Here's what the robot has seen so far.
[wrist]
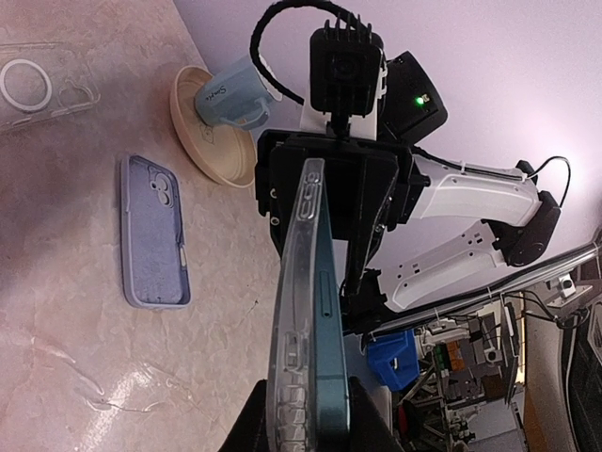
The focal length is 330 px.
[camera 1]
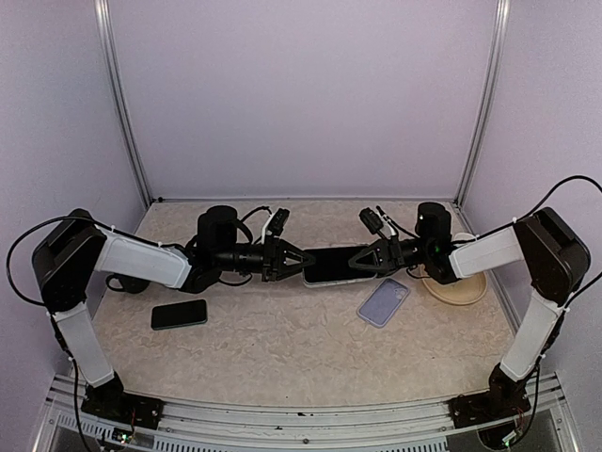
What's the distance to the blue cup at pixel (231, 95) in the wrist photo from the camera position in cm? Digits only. 41.6
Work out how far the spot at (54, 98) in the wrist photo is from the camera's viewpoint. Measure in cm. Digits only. 22.0
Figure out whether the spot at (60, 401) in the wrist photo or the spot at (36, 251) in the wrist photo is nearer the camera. spot at (60, 401) in the wrist photo
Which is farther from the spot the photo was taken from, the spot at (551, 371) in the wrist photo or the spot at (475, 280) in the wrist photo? spot at (551, 371) in the wrist photo
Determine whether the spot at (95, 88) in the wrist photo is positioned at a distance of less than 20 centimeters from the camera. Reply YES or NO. NO
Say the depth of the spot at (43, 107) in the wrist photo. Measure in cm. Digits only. 20.7
